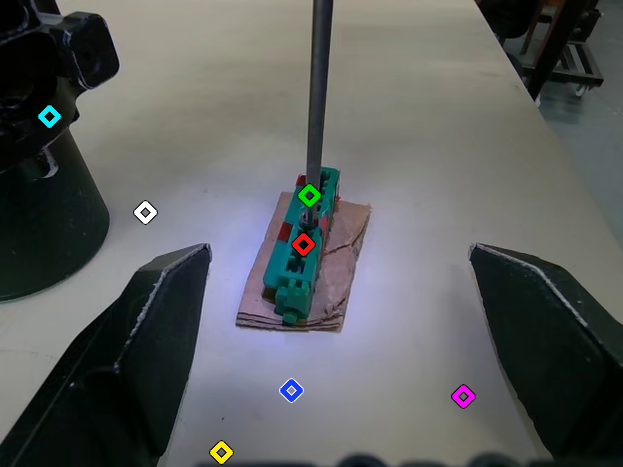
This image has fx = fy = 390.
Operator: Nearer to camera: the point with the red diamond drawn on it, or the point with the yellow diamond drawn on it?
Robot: the point with the yellow diamond drawn on it
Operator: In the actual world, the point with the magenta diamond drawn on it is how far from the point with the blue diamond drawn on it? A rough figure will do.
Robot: 40 mm
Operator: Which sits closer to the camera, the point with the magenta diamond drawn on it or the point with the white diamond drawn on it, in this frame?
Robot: the point with the magenta diamond drawn on it
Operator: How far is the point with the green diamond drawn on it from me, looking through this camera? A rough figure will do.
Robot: 95 mm
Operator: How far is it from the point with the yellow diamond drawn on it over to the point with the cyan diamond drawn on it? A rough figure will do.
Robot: 79 mm
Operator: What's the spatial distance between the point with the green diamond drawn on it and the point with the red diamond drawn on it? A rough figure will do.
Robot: 14 mm
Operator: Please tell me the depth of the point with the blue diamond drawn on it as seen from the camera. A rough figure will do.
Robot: 88 mm
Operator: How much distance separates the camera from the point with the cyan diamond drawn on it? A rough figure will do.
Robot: 80 mm
